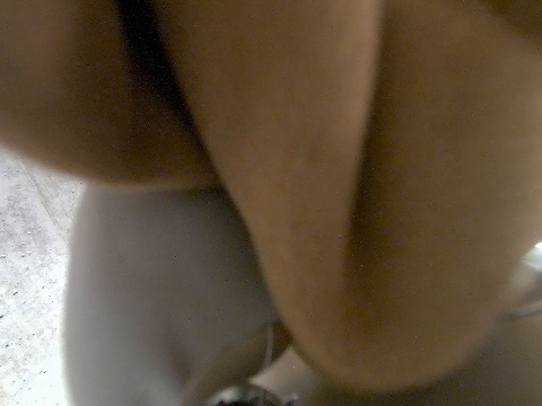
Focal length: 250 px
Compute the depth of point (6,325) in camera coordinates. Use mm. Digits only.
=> 545
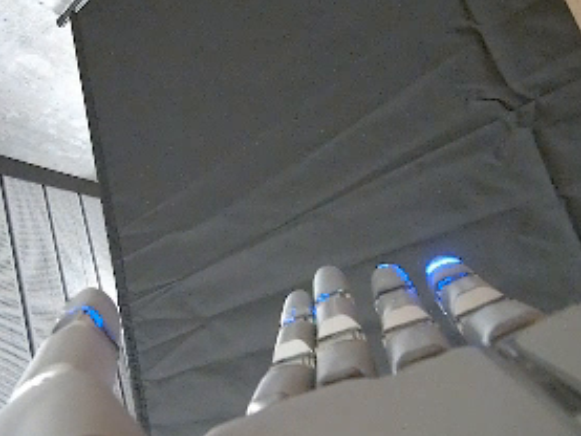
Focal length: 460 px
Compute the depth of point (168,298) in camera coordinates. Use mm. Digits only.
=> 888
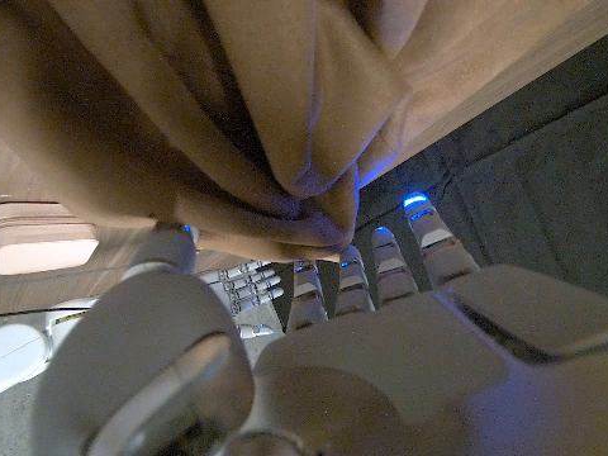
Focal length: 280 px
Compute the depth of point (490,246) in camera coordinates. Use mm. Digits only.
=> 706
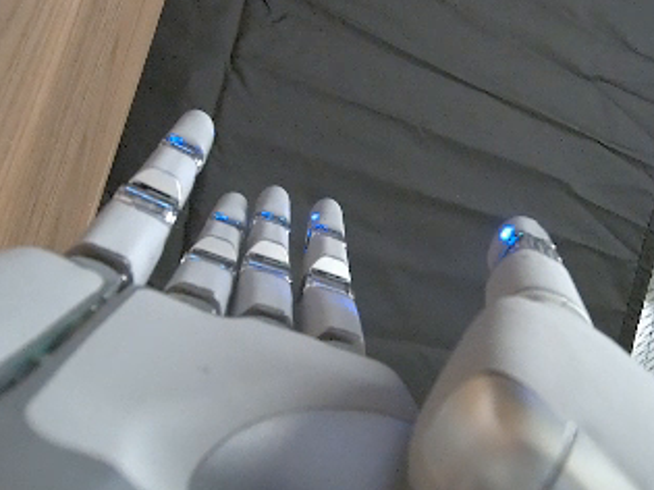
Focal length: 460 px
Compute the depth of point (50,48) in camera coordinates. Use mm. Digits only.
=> 293
